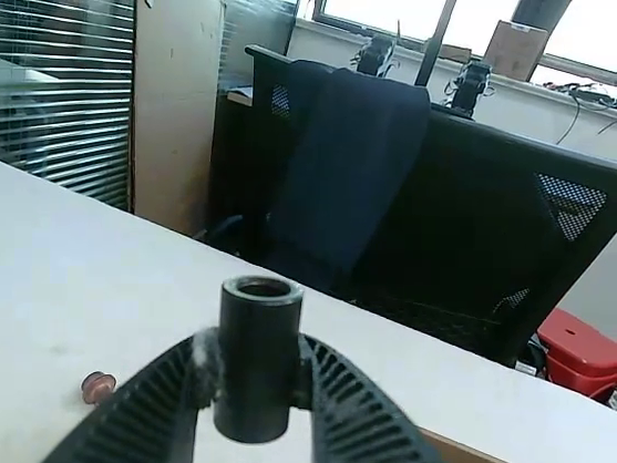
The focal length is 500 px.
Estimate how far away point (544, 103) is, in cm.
242.4
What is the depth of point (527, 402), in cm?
43.4
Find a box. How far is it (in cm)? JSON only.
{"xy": [514, 50], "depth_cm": 248.5}
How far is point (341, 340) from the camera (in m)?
0.439
